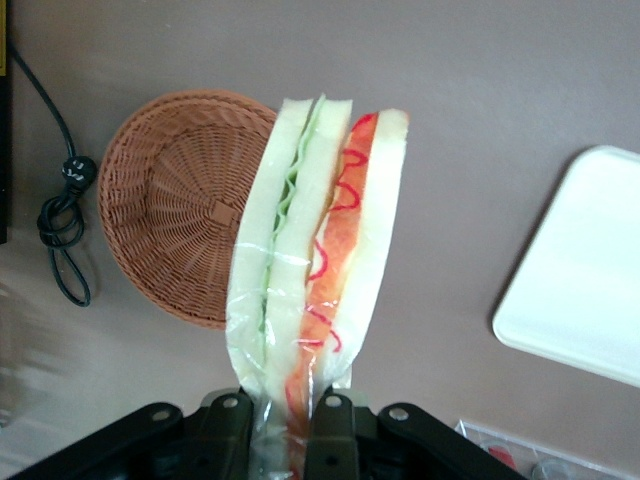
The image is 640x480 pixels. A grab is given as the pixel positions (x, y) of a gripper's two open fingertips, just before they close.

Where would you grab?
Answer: [[55, 166], [105, 179]]

